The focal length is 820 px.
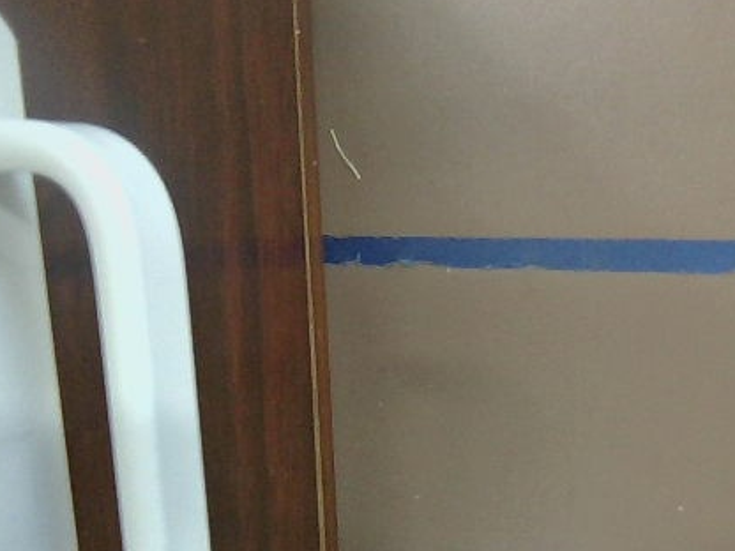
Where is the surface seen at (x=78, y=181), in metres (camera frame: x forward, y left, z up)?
(0.113, 0.040, 0.013)

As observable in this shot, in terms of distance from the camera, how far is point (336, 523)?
285mm

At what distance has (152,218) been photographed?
11.7cm

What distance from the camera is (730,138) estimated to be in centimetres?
23.5

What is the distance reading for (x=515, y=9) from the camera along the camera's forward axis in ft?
0.820

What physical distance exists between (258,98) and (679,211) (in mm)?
125

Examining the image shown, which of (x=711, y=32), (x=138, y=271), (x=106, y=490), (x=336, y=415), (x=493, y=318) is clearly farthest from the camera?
(x=336, y=415)

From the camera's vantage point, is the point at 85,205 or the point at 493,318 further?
the point at 493,318

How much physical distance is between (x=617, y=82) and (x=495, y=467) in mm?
126

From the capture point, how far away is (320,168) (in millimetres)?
275

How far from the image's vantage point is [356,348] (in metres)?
0.278

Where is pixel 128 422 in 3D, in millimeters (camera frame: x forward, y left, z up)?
(116, 34, -21)

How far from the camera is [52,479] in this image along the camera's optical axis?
0.143m

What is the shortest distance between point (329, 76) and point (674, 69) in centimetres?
10.5

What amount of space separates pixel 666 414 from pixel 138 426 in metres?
0.182

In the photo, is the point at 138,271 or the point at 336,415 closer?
the point at 138,271

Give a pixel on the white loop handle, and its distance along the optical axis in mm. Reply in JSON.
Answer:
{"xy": [117, 398], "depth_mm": 116}

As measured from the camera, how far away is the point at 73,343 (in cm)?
15.1
